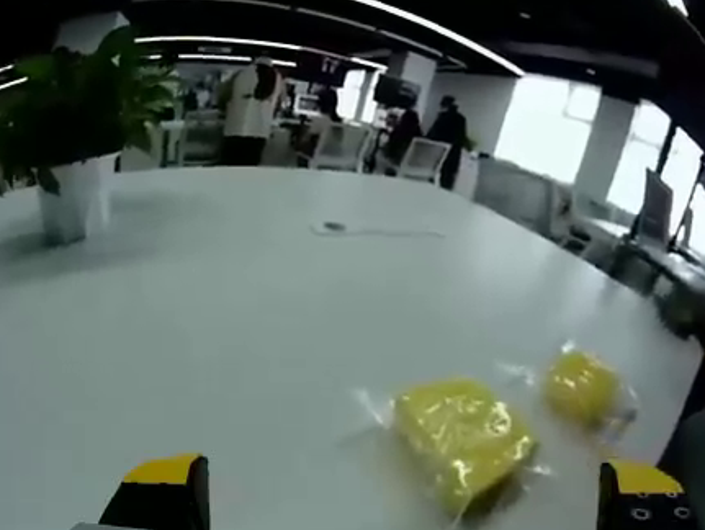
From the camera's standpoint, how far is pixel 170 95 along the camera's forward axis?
1.596 ft

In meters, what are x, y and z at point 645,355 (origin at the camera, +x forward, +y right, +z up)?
(0.393, 0.463, -0.135)

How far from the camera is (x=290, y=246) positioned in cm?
51.9

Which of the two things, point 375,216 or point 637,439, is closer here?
point 637,439

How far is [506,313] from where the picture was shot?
17.32 inches

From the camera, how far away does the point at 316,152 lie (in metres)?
2.629

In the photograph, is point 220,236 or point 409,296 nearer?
point 409,296

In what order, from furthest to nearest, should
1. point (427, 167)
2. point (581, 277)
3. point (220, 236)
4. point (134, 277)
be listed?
point (427, 167) → point (581, 277) → point (220, 236) → point (134, 277)

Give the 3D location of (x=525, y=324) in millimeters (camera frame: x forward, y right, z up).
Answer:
(419, 232, -78)

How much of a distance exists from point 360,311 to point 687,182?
4.528 metres

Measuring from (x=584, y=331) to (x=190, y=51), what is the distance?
291.99 inches

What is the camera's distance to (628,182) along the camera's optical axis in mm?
3426

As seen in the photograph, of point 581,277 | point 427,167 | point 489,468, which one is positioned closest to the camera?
point 489,468

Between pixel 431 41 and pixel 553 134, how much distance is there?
2.633 meters

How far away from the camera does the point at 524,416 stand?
0.261 meters

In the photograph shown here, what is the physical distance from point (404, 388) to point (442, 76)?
744.0cm

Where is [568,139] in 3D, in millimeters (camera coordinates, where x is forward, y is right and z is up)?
(4179, 3087, 1968)

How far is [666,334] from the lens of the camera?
1.588 ft

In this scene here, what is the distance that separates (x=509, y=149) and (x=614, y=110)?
1931 millimetres

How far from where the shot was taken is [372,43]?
614.0 centimetres

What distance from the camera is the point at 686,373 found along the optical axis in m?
0.357

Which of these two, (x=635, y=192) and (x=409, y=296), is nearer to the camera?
(x=409, y=296)

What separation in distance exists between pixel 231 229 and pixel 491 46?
5.374 m
